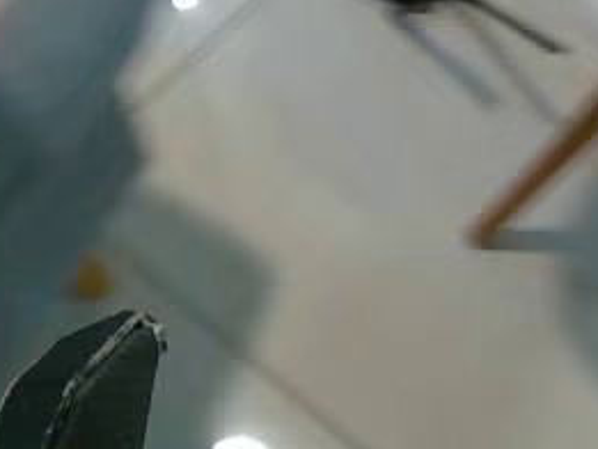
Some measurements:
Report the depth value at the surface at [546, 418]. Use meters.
0.82
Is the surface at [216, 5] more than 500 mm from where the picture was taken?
Yep.
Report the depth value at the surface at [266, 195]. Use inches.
37
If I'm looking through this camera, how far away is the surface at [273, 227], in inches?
36
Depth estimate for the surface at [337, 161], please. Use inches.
37
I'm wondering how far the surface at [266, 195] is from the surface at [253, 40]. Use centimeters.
19
